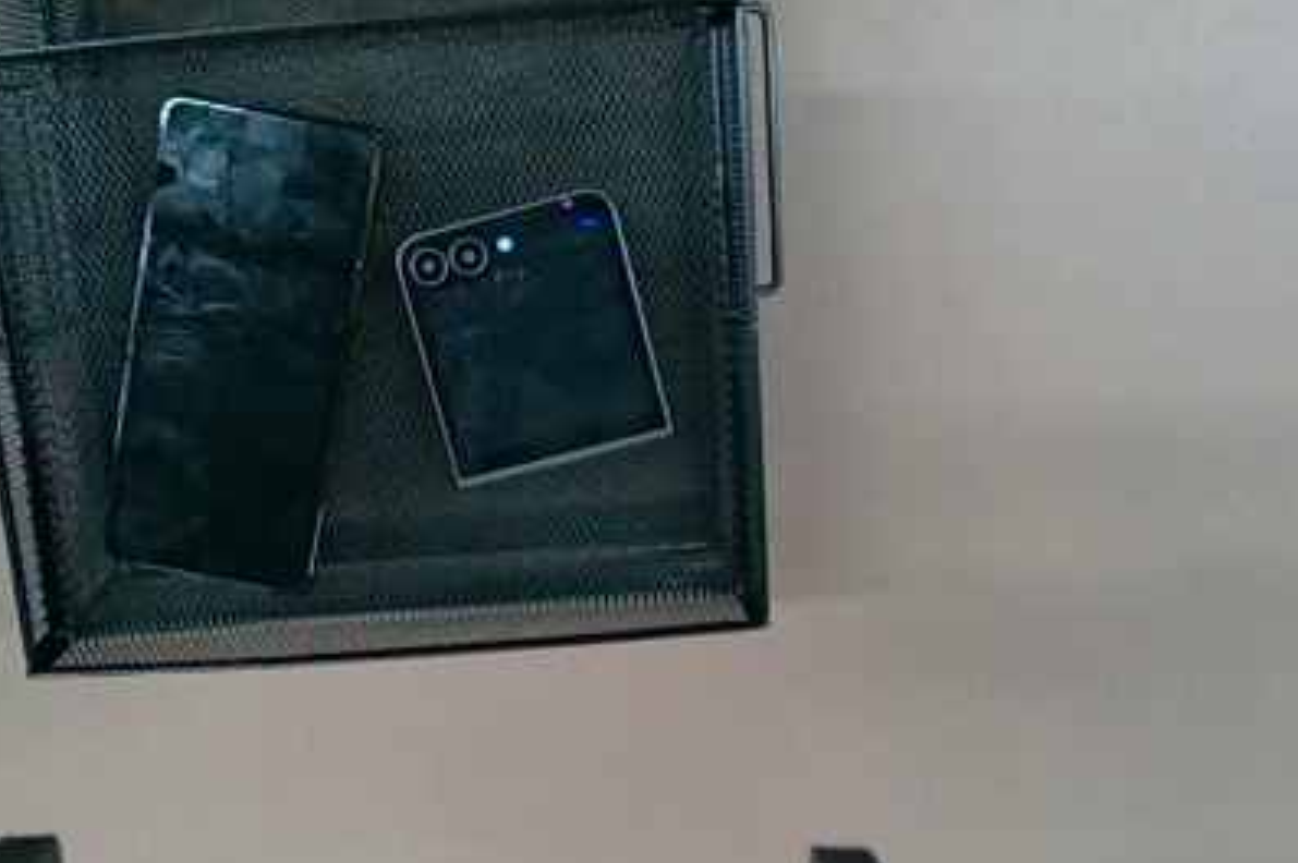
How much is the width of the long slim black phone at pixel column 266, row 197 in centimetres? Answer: 6.9 cm
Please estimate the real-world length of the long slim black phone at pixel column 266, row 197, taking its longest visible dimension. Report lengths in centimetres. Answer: 15.2 cm
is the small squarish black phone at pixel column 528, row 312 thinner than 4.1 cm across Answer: no
